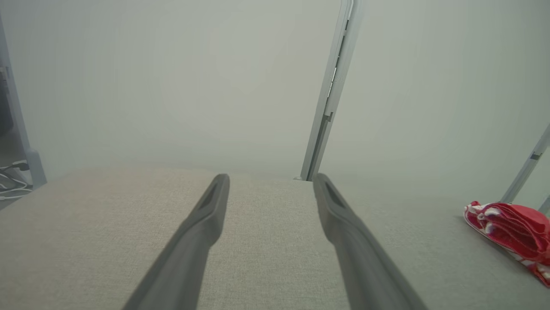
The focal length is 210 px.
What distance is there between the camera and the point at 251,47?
0.62m

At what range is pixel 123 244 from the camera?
253mm

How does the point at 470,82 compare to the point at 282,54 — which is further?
the point at 470,82

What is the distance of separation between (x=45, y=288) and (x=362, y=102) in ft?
2.71

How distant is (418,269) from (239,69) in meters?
0.64

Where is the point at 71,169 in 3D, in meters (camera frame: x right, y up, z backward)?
(-0.705, -0.014, -0.704)

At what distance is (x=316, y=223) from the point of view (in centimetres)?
34.4

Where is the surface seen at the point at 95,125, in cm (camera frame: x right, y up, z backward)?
(-57.7, 12.7, -65.9)

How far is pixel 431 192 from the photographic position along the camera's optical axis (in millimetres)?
898

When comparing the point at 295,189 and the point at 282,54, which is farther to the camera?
the point at 282,54

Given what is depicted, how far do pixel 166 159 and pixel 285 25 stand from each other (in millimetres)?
578

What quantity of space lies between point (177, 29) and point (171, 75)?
0.409 ft

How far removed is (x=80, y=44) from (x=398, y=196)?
37.07 inches

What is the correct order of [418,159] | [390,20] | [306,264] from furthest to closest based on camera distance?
1. [418,159]
2. [390,20]
3. [306,264]

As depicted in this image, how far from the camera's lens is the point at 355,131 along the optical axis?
2.516 feet

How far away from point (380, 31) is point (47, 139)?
112.5 centimetres

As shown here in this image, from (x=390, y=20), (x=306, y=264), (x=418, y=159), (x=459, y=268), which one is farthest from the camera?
(x=418, y=159)

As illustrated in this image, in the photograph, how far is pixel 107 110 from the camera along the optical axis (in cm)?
64.5

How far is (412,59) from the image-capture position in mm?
683

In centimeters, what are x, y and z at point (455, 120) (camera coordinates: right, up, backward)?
(69.0, 17.0, -78.1)

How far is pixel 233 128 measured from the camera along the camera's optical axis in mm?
714

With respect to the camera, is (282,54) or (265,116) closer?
(282,54)

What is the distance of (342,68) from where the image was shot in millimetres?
681
